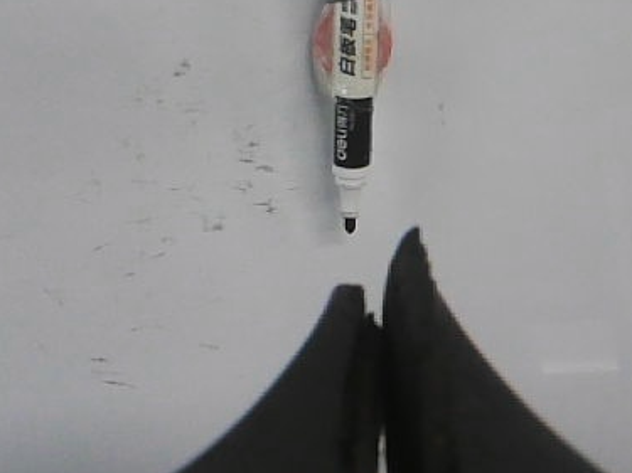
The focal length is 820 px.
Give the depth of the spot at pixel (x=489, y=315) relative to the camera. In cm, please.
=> Roughly 37.3 centimetres.
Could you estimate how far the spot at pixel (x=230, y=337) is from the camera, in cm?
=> Roughly 38.0 centimetres.
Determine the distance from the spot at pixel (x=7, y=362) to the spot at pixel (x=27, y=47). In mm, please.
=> Roughly 143 millimetres.
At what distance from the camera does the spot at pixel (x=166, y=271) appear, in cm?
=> Roughly 36.7 centimetres.
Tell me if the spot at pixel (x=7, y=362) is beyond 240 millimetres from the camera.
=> Yes.
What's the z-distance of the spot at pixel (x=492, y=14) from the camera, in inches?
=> Roughly 12.5 inches.
